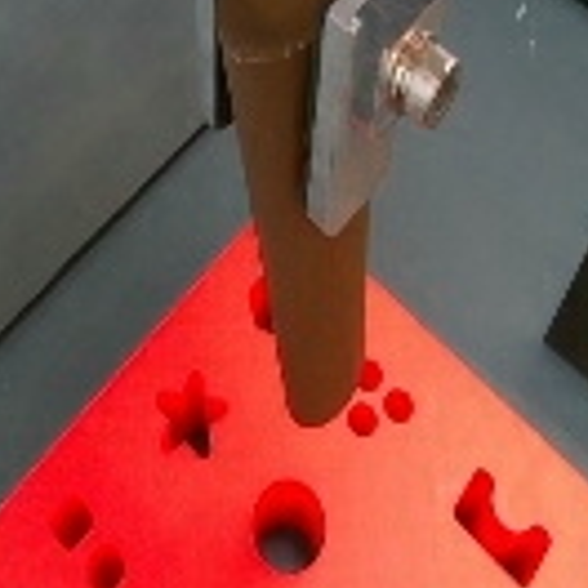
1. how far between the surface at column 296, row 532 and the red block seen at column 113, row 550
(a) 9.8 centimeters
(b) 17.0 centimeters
(a) 9.8 centimeters
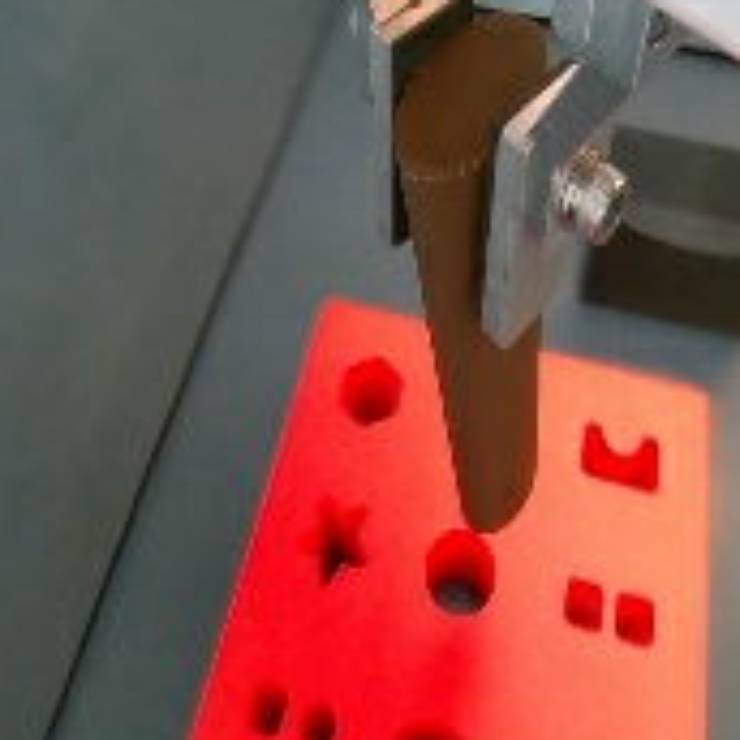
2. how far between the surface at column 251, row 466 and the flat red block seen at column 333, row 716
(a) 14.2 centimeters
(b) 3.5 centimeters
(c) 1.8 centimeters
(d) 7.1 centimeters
(a) 14.2 centimeters
